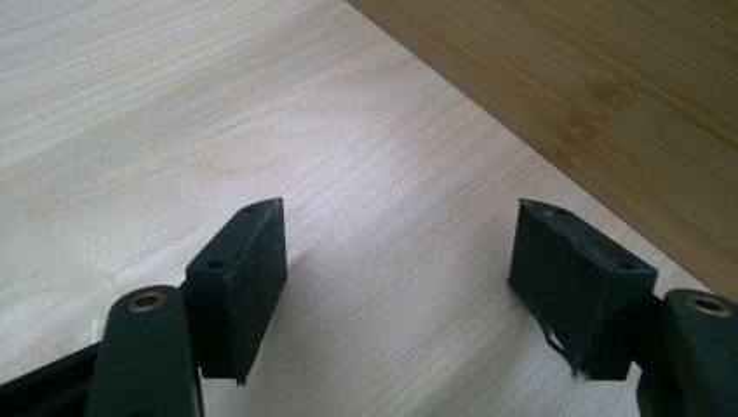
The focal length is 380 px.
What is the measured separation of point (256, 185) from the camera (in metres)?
0.123

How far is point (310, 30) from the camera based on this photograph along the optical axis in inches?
6.35

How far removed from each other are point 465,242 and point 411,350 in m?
0.035

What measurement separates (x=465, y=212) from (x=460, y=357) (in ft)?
0.140

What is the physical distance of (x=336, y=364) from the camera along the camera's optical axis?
96 mm

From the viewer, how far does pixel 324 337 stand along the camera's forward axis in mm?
100

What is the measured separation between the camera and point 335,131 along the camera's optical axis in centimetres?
13.4

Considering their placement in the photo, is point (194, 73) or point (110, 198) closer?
point (110, 198)

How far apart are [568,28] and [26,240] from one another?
166 millimetres

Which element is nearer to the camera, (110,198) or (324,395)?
(324,395)

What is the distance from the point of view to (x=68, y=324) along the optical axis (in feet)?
0.333

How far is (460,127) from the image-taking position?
0.134 m

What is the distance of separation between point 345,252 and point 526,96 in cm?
7.5

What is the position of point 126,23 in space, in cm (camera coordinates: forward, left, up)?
(16.6, 10.8, 8.2)

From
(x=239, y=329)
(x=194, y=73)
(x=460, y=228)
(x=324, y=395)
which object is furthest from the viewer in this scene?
(x=194, y=73)

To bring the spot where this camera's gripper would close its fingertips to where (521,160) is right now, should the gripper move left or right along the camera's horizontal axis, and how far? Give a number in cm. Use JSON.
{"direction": "right", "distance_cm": 4.1}

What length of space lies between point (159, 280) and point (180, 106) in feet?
0.224

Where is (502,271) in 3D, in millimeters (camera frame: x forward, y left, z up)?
(108, -38, -18)

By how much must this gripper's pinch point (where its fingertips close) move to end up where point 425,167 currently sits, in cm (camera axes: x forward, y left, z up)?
(1.2, -0.9, 2.1)

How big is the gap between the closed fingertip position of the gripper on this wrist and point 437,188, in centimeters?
2.0

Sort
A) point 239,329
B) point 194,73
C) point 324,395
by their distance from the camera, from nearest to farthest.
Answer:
1. point 239,329
2. point 324,395
3. point 194,73

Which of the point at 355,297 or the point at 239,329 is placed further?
the point at 355,297

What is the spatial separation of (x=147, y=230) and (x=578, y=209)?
13.4cm

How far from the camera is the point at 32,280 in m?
0.108

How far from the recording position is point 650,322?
6.2 centimetres

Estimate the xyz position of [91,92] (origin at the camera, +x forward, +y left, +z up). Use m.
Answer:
(0.145, 0.107, 0.045)

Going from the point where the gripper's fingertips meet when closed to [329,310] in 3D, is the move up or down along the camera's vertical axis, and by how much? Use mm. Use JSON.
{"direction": "down", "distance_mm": 20}
